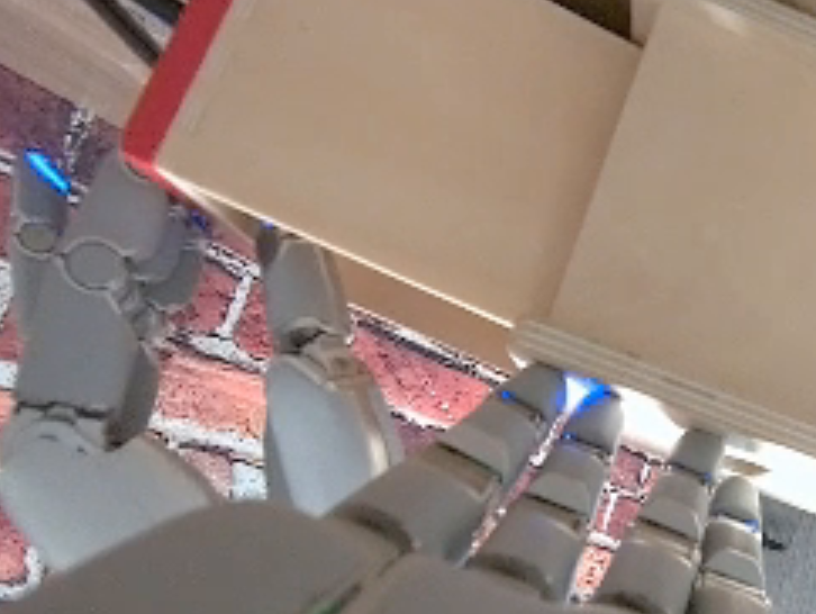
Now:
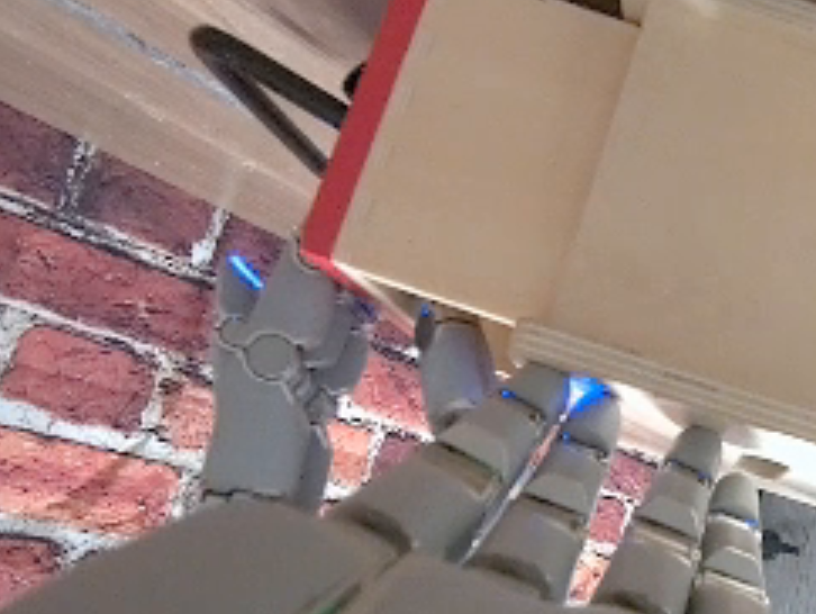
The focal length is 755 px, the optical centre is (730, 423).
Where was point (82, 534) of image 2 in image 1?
hidden
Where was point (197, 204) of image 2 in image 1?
hidden
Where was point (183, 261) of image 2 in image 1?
hidden
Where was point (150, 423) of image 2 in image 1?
hidden
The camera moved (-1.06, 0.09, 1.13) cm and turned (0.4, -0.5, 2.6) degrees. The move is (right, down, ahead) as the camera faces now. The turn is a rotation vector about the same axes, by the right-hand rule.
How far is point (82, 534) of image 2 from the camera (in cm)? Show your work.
In image 1: hidden, so can't triangulate
Depth by eye ≈ 56.8 cm
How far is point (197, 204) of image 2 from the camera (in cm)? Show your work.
In image 1: hidden, so can't triangulate
Depth by eye ≈ 60.3 cm
